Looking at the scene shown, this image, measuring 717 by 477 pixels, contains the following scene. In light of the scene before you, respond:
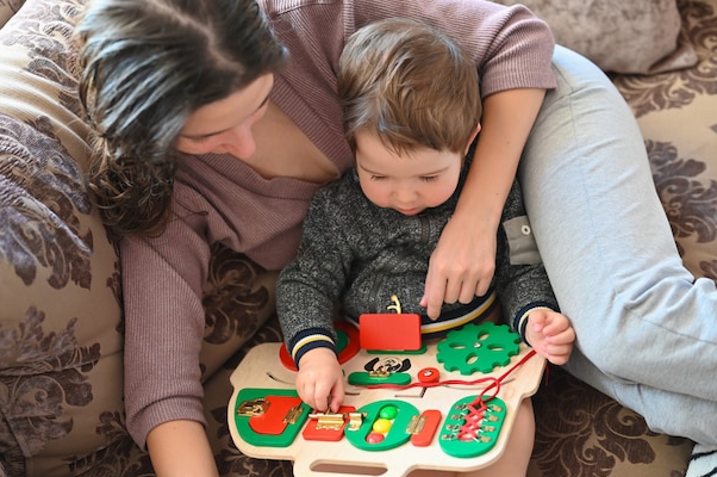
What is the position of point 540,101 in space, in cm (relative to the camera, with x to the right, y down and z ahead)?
(28, -21, 142)

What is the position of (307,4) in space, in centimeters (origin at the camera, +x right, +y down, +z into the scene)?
(-7, -34, 134)

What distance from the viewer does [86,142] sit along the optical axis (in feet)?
4.14

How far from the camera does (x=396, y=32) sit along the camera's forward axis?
1.28 meters

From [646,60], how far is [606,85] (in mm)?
342

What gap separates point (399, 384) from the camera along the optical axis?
1280mm

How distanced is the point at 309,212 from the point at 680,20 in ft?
3.03

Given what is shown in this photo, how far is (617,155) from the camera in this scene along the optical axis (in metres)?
1.36

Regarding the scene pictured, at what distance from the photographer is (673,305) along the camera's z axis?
3.83 ft

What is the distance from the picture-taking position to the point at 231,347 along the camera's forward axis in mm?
1429

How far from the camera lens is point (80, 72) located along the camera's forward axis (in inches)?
48.0

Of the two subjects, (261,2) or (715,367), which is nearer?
(715,367)

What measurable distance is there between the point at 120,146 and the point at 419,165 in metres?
0.39

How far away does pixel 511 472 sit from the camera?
3.92 ft

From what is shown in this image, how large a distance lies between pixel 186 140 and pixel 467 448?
1.67ft

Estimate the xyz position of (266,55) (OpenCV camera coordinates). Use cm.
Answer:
(-11, -22, 109)

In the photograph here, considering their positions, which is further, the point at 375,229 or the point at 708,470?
the point at 375,229

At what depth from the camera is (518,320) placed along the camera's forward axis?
4.32 feet

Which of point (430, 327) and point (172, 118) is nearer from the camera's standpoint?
point (172, 118)

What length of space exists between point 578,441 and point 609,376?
11 centimetres

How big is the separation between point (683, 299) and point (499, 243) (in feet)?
1.04
